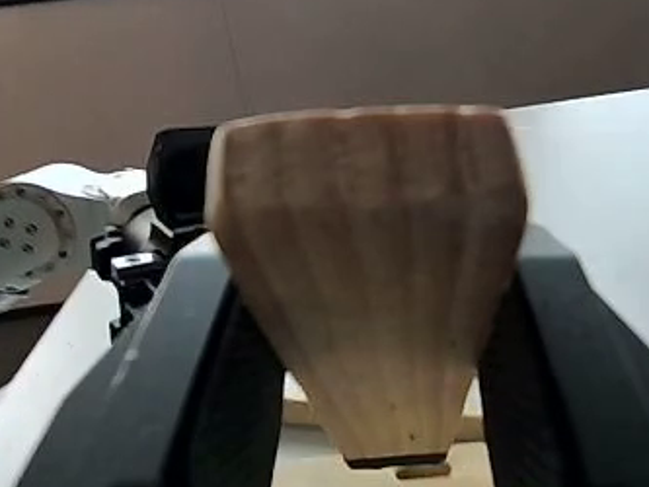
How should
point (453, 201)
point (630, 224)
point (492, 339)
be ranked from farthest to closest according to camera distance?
1. point (630, 224)
2. point (492, 339)
3. point (453, 201)

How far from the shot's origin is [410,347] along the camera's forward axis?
84 millimetres

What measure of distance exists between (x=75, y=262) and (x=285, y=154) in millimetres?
331

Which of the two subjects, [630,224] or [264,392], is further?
[630,224]

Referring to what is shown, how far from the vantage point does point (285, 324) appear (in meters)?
0.079

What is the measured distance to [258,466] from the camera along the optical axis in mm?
83

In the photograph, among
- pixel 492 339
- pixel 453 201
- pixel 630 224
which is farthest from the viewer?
pixel 630 224

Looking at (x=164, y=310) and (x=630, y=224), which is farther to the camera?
(x=630, y=224)

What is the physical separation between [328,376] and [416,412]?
23mm

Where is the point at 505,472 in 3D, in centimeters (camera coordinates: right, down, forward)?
(2.4, 3.0, 7.8)

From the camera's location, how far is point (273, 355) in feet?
0.285

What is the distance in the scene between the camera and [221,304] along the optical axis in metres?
0.075

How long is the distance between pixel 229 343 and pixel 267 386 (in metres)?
0.017

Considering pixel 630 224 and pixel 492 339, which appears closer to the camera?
pixel 492 339

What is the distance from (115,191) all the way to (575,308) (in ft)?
1.077

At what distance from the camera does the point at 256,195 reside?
0.063m

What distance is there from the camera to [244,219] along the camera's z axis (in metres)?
0.064

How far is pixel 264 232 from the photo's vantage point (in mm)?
65

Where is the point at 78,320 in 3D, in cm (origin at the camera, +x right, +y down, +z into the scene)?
(-21.4, 6.6, 56.3)

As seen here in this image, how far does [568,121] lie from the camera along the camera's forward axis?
78.3 cm

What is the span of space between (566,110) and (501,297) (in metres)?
0.842

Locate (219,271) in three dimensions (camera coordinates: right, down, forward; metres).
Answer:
(-0.013, 0.003, 0.079)

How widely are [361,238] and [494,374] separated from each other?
32mm
